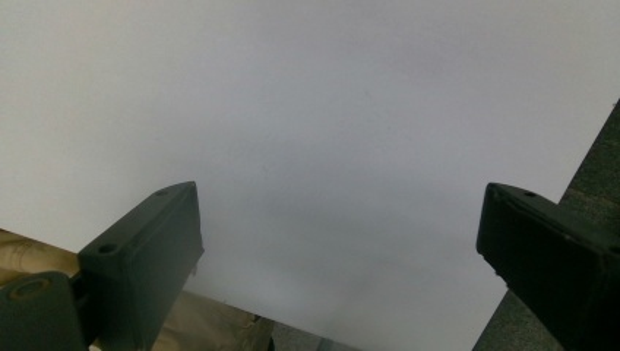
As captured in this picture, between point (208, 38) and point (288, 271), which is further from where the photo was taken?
point (288, 271)

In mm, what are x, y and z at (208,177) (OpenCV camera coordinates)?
(-72, 2, 227)

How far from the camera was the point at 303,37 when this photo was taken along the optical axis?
0.208 m

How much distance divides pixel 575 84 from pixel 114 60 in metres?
0.313

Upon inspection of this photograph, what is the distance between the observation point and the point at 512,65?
0.216m

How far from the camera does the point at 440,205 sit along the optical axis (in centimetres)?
23.9

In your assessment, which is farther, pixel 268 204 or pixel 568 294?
pixel 268 204

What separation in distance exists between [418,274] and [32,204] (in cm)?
29.2

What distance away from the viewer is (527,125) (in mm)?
226

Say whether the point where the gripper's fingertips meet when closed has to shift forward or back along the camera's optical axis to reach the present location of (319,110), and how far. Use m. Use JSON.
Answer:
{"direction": "forward", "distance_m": 0.107}

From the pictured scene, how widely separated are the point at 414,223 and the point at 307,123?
0.362 ft

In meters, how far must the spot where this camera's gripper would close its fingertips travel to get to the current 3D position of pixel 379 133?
0.124

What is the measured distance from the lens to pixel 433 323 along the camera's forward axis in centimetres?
26.2

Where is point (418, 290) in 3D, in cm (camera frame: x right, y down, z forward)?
(8.8, 9.2, 25.4)

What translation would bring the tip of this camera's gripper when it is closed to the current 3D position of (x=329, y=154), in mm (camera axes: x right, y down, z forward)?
(6, -21, 114)

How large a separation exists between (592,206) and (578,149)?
993 millimetres

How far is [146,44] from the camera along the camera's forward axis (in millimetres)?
205

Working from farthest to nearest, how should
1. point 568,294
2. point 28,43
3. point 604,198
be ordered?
point 604,198 → point 28,43 → point 568,294

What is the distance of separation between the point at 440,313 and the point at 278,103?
0.212 metres

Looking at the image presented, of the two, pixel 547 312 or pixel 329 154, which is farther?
pixel 329 154

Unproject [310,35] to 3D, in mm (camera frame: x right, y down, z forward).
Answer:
(1, -91, 208)

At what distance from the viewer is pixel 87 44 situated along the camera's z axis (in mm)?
204

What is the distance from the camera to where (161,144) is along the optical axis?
0.220 meters

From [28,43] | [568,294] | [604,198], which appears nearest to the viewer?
[568,294]

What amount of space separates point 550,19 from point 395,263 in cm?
20.0

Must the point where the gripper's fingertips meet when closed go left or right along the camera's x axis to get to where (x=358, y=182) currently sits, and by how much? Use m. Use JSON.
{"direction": "right", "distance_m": 0.027}

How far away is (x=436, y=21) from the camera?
20.8cm
